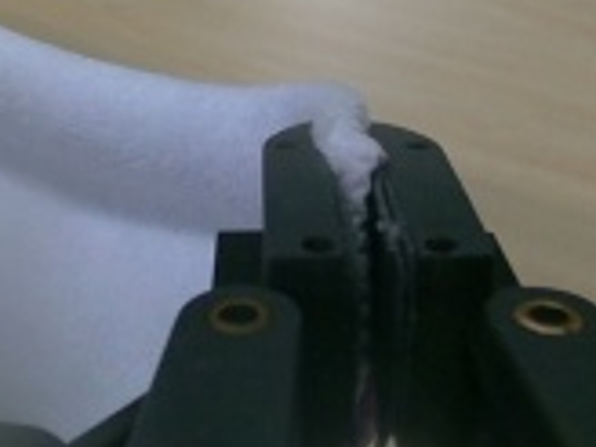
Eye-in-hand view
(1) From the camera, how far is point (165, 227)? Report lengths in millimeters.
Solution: Its depth is about 168 mm.
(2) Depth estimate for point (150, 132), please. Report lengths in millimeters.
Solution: It's about 167 mm away.
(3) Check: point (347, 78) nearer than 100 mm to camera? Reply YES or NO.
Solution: NO
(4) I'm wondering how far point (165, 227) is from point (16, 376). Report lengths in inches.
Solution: I get 1.7 in.
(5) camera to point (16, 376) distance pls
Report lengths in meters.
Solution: It's 0.168 m away.
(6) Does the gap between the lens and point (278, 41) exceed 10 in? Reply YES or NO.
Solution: YES
